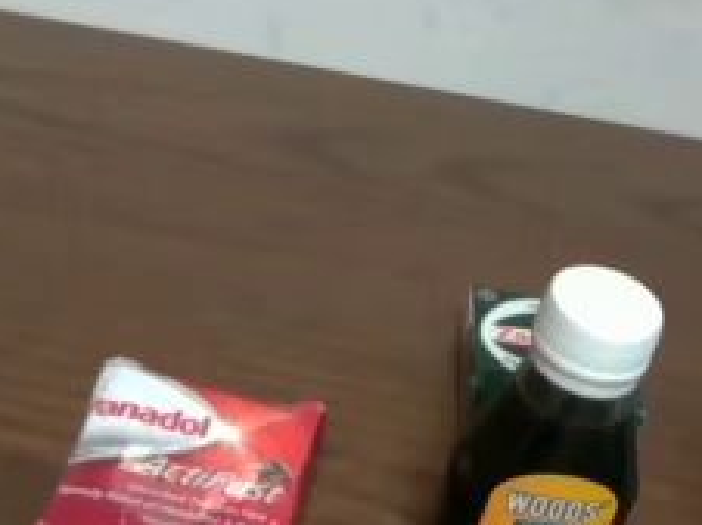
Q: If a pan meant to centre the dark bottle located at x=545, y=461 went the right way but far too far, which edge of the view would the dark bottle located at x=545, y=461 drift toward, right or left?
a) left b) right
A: a) left
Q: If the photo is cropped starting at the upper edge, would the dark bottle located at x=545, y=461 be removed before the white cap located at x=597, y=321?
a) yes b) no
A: b) no
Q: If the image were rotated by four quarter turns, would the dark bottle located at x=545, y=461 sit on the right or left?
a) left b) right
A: b) right
